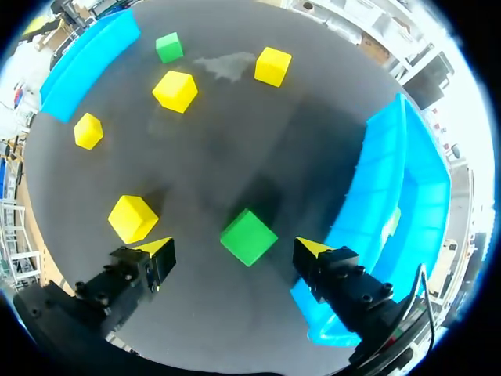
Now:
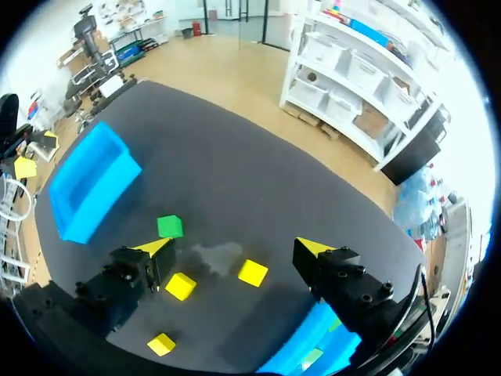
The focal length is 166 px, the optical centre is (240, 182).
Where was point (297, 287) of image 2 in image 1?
[332, 101]
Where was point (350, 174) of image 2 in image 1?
hidden
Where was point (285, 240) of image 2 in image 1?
[302, 55]
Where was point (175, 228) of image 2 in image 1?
[176, 39]
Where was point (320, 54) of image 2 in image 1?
out of view
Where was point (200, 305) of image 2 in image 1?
[199, 120]
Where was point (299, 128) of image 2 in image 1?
hidden
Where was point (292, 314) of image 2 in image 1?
[338, 137]
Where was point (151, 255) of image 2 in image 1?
on the gripper
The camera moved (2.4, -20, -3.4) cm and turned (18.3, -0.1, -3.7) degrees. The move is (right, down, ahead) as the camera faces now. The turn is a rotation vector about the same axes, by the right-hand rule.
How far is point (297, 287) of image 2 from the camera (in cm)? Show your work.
Same point in image 1: (332, 101)
Lens distortion: too large to triangulate
Depth ≈ 21.0 cm
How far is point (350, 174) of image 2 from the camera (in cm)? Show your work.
Same point in image 1: hidden, so can't triangulate
Depth ≈ 111.2 cm
